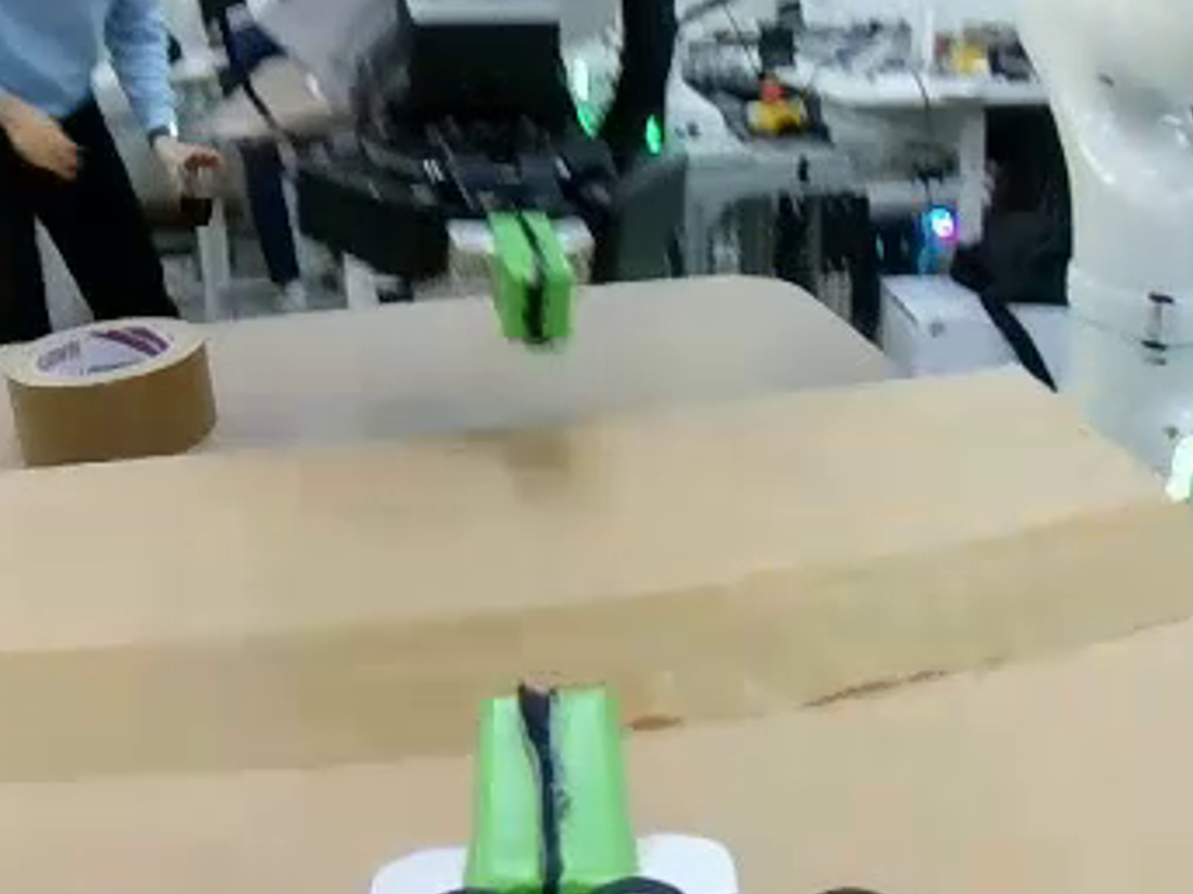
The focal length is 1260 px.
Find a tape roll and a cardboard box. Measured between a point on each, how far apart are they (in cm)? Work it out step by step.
Tape roll: at (113, 391), depth ≈ 62.1 cm
Cardboard box: at (130, 714), depth ≈ 24.9 cm
Gap in the image plane ≈ 12.9 cm
Depth gap = 62.1 − 24.9 = 37.2 cm
Straight-line distance = √(gap in the image plane² + depth gap²) = √(12.9² + 37.2²) = 39.4 cm
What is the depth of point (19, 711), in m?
0.251
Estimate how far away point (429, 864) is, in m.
0.121
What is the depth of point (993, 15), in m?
2.183
